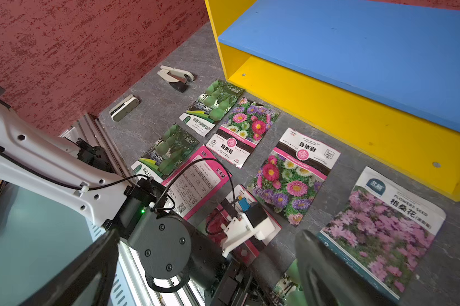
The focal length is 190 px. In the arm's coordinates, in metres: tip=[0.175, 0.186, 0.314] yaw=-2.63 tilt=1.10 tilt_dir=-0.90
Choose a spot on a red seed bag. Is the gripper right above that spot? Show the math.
Red seed bag: at (216, 223)
Going straight down, the gripper lands at: (254, 267)
Offset right in the picture ~ -0.067 m
Offset up in the picture ~ 0.071 m
Picture right, in the arm's axes = (cos(yaw), sin(yaw)) = (cos(-2.63), sin(-2.63)) = (-0.872, -0.490)
Picture up, in the arm's axes = (-sin(yaw), cos(yaw)) = (0.490, -0.872)
Move = offset right * picture right + offset up * picture up = -0.067 * (-0.872, -0.490) + 0.071 * (0.490, -0.872) = (0.093, -0.029) m
Target = tip + move = (0.175, 0.186) + (0.093, -0.029) = (0.268, 0.157) m
Distance to move = sqrt(0.093**2 + (-0.029)**2) = 0.097 m
Lined up (within 0.02 m)? 0.097 >= 0.02, so no
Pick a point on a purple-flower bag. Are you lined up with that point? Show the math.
Purple-flower bag: at (381, 232)
Going straight down, the gripper lands at: (254, 267)
Offset right in the picture ~ 0.207 m
Offset up in the picture ~ 0.042 m
Picture right, in the arm's axes = (cos(yaw), sin(yaw)) = (cos(-2.63), sin(-2.63)) = (-0.872, -0.490)
Picture up, in the arm's axes = (-sin(yaw), cos(yaw)) = (0.490, -0.872)
Move = offset right * picture right + offset up * picture up = 0.207 * (-0.872, -0.490) + 0.042 * (0.490, -0.872) = (-0.160, -0.138) m
Target = tip + move = (0.175, 0.186) + (-0.160, -0.138) = (0.015, 0.048) m
Distance to move = sqrt((-0.160)**2 + (-0.138)**2) = 0.211 m
Lined up (within 0.02 m)? 0.211 >= 0.02, so no
